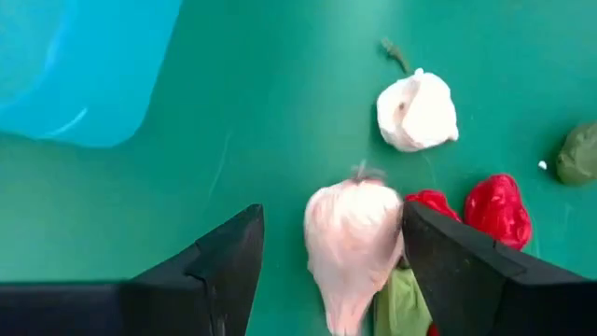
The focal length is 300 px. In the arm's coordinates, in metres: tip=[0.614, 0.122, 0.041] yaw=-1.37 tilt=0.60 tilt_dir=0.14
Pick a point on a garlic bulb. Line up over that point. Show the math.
Garlic bulb: at (353, 245)
Spot straight below the gripper: (326, 218)
Error right in the picture ≈ 0.006 m
Error up in the picture ≈ -0.009 m
Picture right, in the arm's axes = (cos(yaw), sin(yaw)) = (cos(-1.37), sin(-1.37)) = (0.199, -0.980)
Picture up, in the arm's axes = (-sin(yaw), cos(yaw)) = (0.980, 0.199)
Move = error right × picture right + error up × picture up = 0.006 × (0.199, -0.980) + (-0.009) × (0.980, 0.199) = (-0.008, -0.008) m
Target = tip + move = (0.614, 0.122) + (-0.008, -0.008) = (0.606, 0.114) m
Length of the move = √((-0.008)² + (-0.008)²) = 0.011 m
Lined up already (within 0.02 m)? 0.011 < 0.02, so yes
